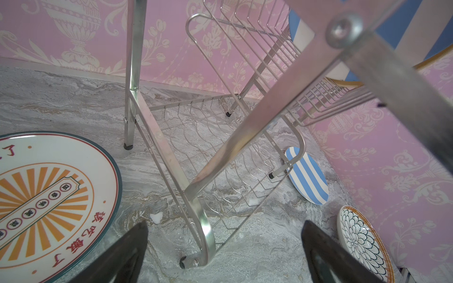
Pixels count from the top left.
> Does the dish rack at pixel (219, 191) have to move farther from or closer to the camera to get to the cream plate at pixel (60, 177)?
Closer
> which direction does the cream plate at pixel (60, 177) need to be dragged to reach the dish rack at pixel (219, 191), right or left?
Right
